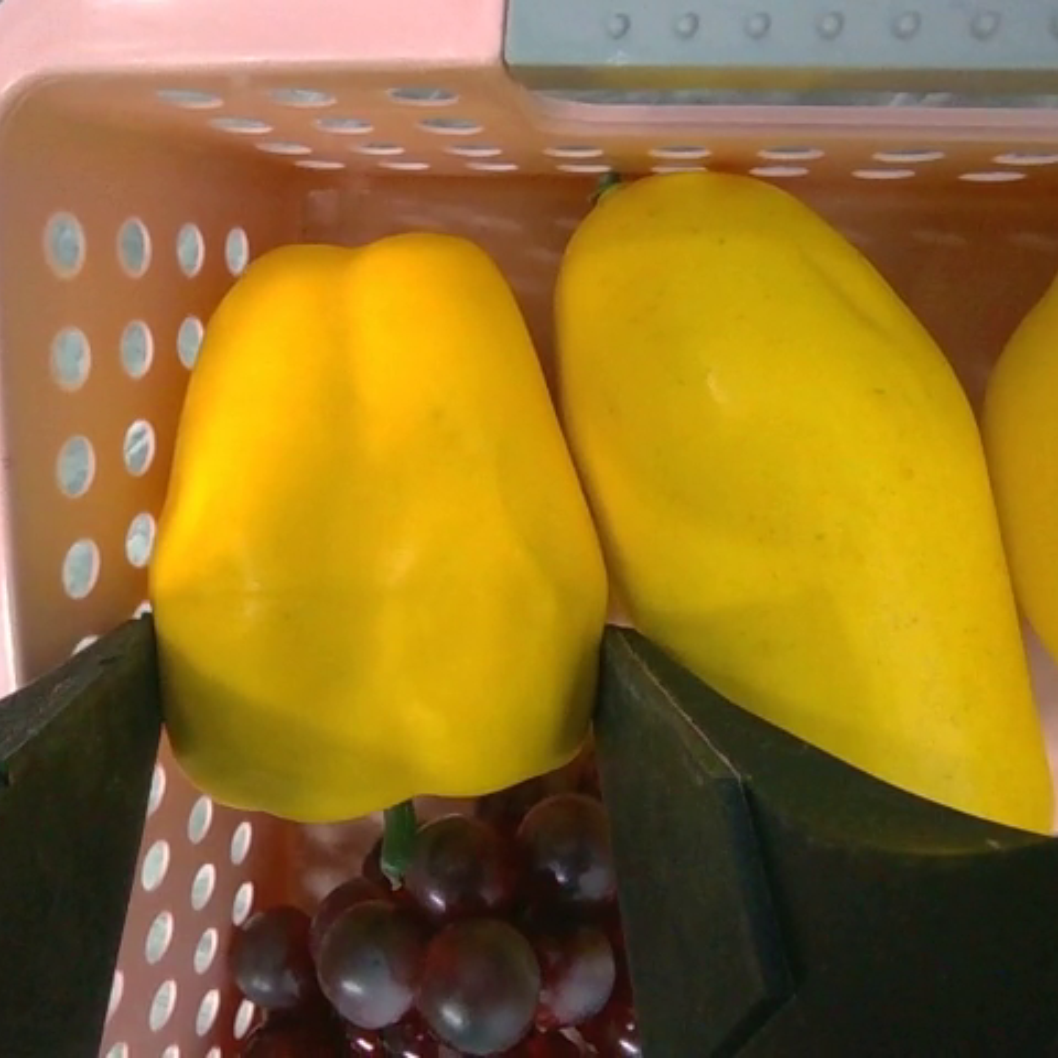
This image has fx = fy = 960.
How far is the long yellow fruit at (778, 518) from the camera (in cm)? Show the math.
Actual span ≈ 5.1 cm
Edges: (610, 554), (987, 474)
Span in pixels = √((987 - 610)² + (554 - 474)²) = 385 px
Depth = focal length × actual span / span in pixels = 960 × 5.1 / 385 = 12.7 cm
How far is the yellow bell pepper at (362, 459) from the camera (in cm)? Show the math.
Actual span ≈ 7.8 cm
Edges: (338, 248), (403, 798)
Span in pixels = √((403 - 338)² + (798 - 248)²) = 554 px
Depth = focal length × actual span / span in pixels = 960 × 7.8 / 554 = 13.5 cm
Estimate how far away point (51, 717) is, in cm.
10.0
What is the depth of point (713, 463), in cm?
12.7
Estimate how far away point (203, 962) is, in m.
0.184
